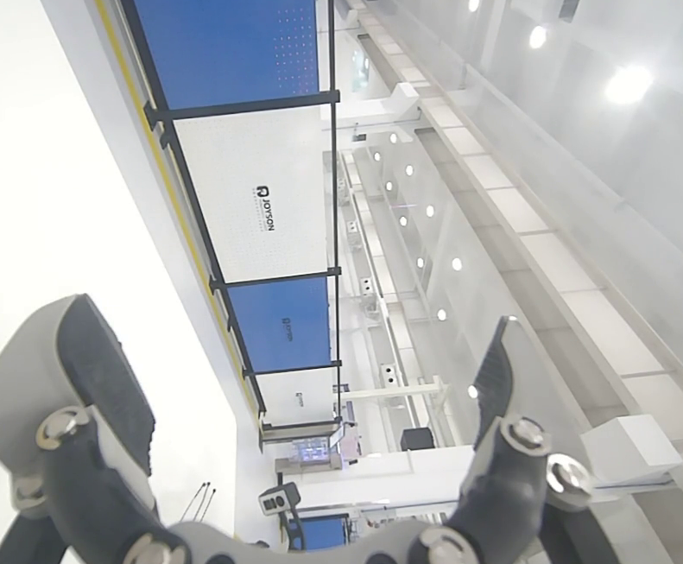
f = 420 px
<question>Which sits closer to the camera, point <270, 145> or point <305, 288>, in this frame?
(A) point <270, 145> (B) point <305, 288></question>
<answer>(A)</answer>
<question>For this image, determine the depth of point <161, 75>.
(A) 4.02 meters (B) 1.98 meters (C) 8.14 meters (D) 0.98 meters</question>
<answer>(B)</answer>
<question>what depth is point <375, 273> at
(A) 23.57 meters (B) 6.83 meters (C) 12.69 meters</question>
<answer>(B)</answer>
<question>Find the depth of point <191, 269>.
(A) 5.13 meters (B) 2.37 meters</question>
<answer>(B)</answer>
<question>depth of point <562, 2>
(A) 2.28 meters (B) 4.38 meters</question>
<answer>(B)</answer>
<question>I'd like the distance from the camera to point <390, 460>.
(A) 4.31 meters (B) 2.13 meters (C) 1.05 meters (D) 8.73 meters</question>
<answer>(A)</answer>
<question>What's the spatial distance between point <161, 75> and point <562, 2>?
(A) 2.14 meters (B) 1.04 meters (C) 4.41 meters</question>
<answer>(C)</answer>
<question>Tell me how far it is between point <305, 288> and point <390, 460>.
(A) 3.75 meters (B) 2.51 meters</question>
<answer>(B)</answer>
